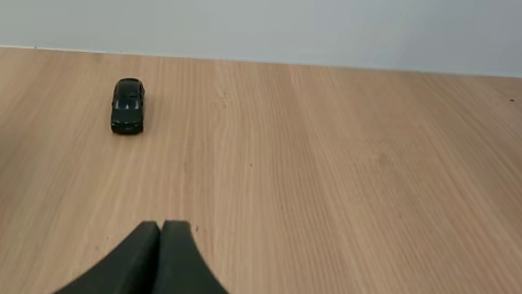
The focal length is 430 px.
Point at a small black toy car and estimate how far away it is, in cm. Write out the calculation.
Pixel: (129, 94)
Edges: (113, 105), (143, 106)
Apparent span = √((143 − 113)² + (106 − 105)²) = 30 px
Real span ≈ 2.7 cm
Depth = focal length × real span / apparent span = 430 × 2.7 / 30 = 38.7 cm
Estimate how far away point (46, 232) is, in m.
0.274
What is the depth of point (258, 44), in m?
0.480
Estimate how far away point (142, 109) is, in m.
0.369
